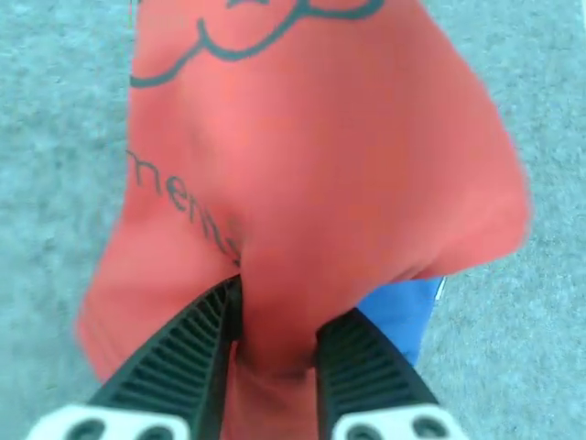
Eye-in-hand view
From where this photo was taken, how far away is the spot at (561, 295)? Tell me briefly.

The distance between the lens and the spot at (561, 295) is 354 mm.

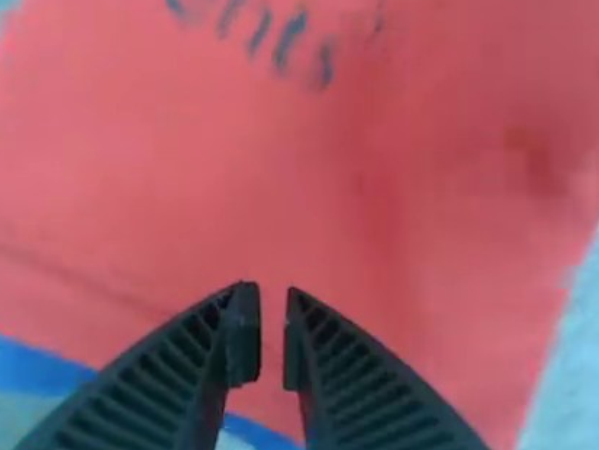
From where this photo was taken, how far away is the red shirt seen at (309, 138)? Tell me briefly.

The distance between the lens and the red shirt seen at (309, 138) is 225 mm.

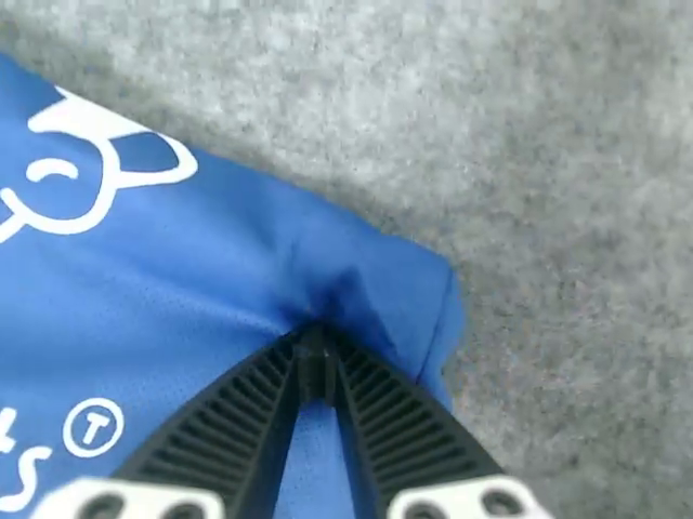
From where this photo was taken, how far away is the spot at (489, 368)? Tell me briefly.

The distance between the lens and the spot at (489, 368) is 131 mm.

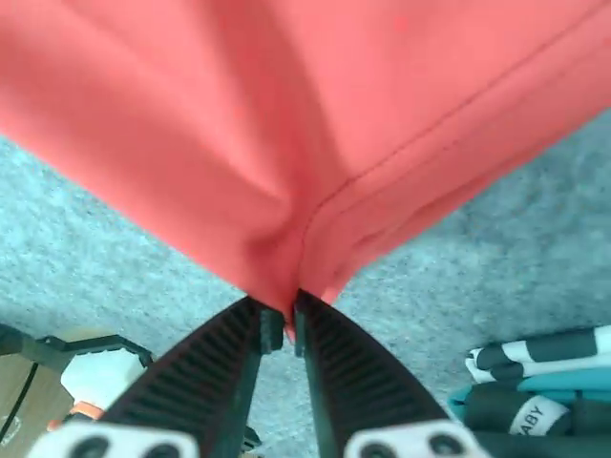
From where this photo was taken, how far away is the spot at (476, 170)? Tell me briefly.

The distance between the lens and the spot at (476, 170) is 106 mm.

